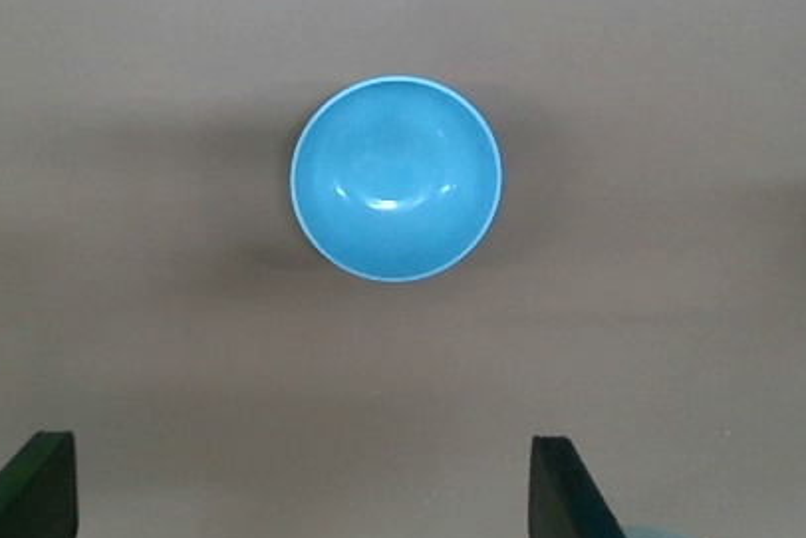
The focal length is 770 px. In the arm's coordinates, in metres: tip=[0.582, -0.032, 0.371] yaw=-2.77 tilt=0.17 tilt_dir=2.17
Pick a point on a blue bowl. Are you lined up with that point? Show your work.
Blue bowl: pixel (396, 161)
Spot straight below the gripper: (318, 129)
Offset right in the picture ~ 0.052 m
Offset up in the picture ~ -0.030 m
Picture right, in the arm's axes = (cos(yaw), sin(yaw)) = (cos(-2.77), sin(-2.77)) = (-0.932, -0.363)
Picture up, in the arm's axes = (-sin(yaw), cos(yaw)) = (0.363, -0.932)
Move = offset right * picture right + offset up * picture up = 0.052 * (-0.932, -0.363) + (-0.030) * (0.363, -0.932) = (-0.059, 0.009) m
Target = tip + move = (0.582, -0.032) + (-0.059, 0.009) = (0.523, -0.023) m
Length of the move = sqrt((-0.059)**2 + 0.009**2) = 0.060 m
Lined up (within 0.02 m)? 0.060 >= 0.02, so no
